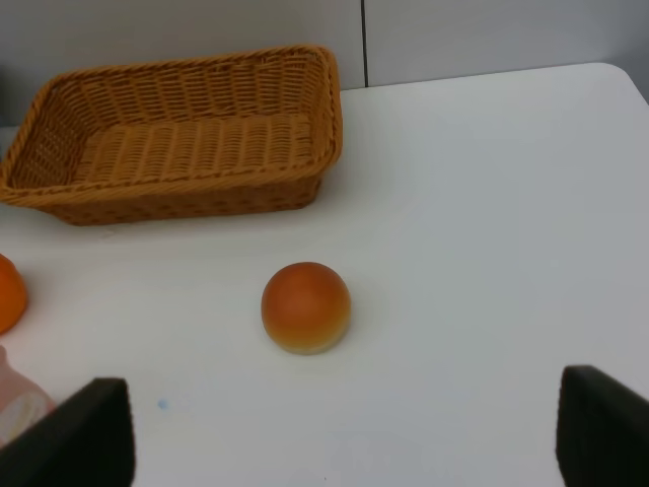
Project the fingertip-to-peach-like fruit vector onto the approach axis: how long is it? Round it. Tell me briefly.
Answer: 27 centimetres in the pointing direction.
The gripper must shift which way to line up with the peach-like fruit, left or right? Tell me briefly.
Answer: Should be left.
